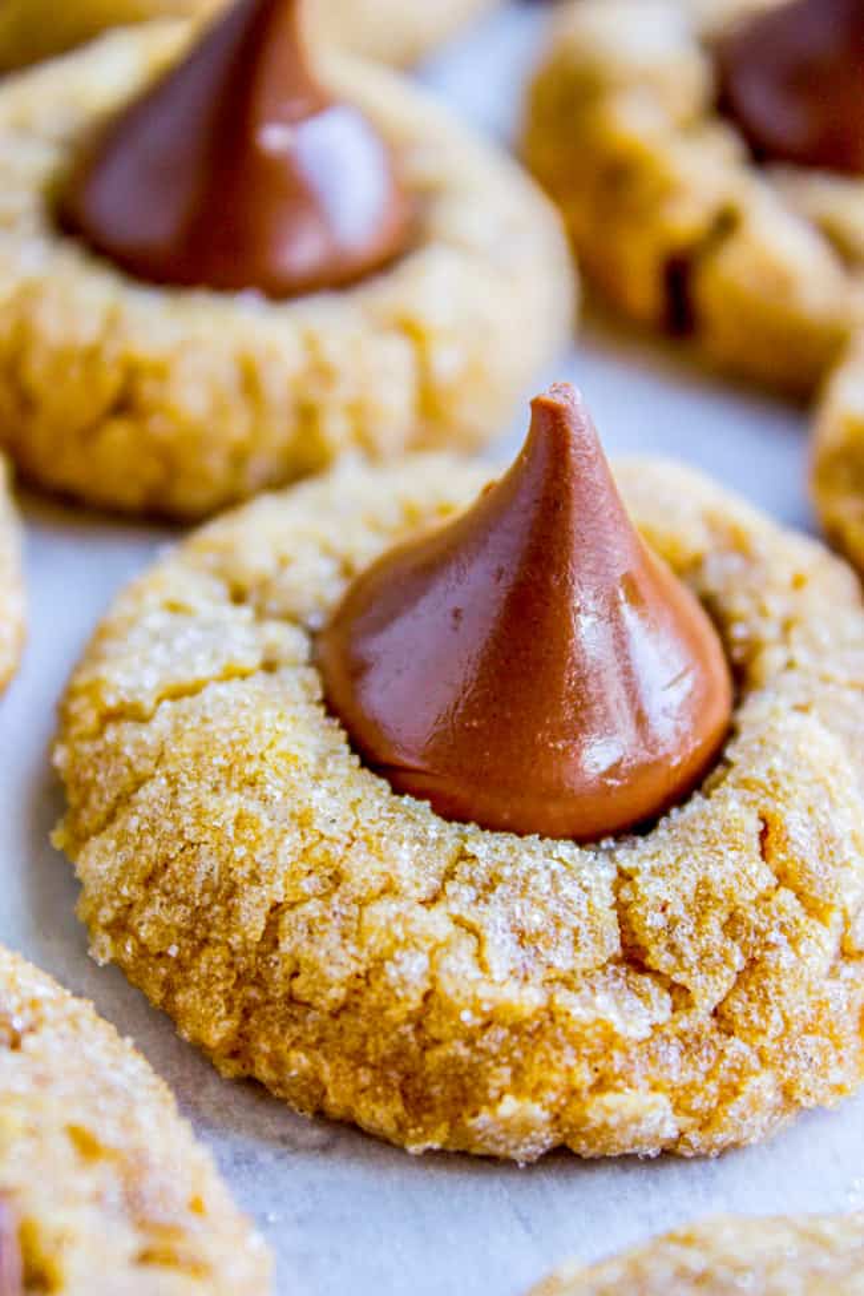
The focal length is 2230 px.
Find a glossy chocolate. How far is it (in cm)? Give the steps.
Location: (533, 655)
Edge pixels: (533, 404), (585, 839)
Size in the image = √((585 − 533)² + (839 − 404)²) = 438 px
Actual size ≈ 2.3 cm
Depth = focal length × actual size / size in the image = 2230 × 2.3 / 438 = 11.7 cm
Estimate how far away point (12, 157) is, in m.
0.153
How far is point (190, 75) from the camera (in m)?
0.146
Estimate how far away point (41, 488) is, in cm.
15.0
